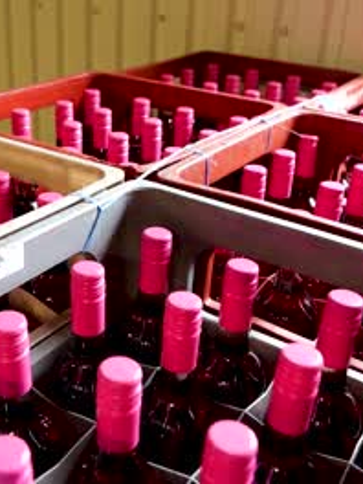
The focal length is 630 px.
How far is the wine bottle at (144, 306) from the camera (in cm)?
76.8
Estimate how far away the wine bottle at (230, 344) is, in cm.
71.3
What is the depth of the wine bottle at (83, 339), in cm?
70.7
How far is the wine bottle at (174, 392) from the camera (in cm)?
66.8
